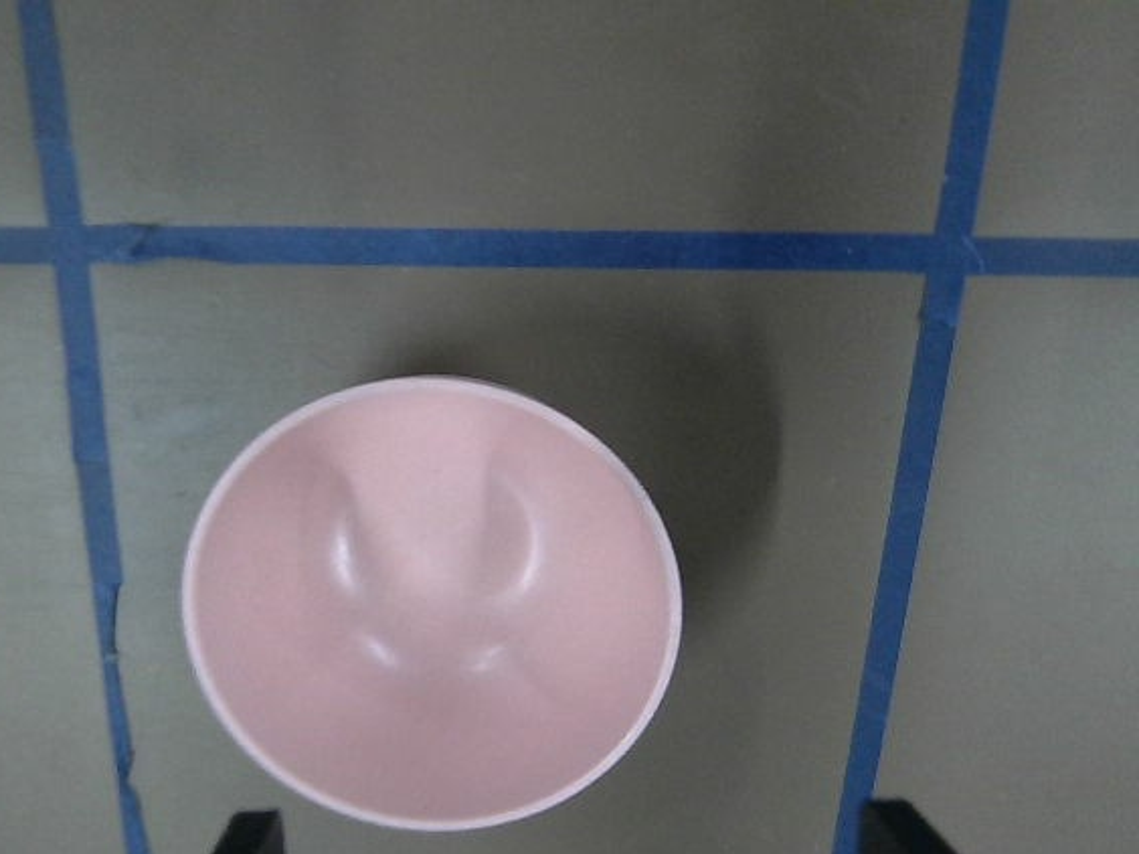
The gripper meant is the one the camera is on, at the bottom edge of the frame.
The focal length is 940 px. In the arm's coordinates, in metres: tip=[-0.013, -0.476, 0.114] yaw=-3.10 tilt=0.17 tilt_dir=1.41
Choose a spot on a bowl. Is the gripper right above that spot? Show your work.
Bowl: at (431, 585)
Spot straight below the gripper: (552, 583)
Offset right in the image: about -0.036 m
Offset up in the image: about -0.003 m
Image right, in the arm's axes = (cos(yaw), sin(yaw)) = (cos(-3.10), sin(-3.10)) = (-0.999, -0.042)
Image up, in the arm's axes = (-sin(yaw), cos(yaw)) = (0.042, -0.999)
Move = offset right * image right + offset up * image up = -0.036 * (-0.999, -0.042) + (-0.003) * (0.042, -0.999) = (0.036, 0.005) m
Goal = tip + move = (-0.013, -0.476) + (0.036, 0.005) = (0.023, -0.471) m
Length of the move = sqrt(0.036^2 + 0.005^2) = 0.036 m
Lined up (within 0.02 m)? 0.036 >= 0.02, so no
